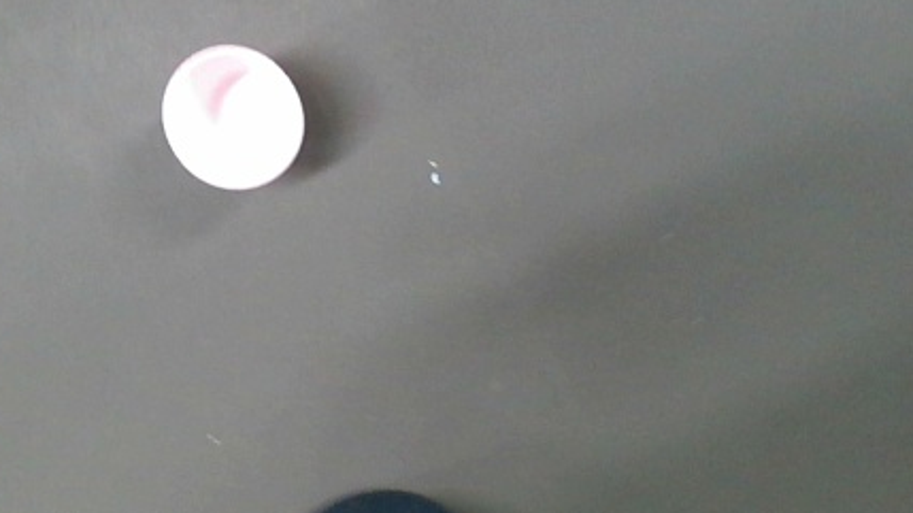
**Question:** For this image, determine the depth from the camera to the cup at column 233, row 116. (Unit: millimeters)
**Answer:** 485

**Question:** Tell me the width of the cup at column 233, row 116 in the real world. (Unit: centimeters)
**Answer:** 7.8

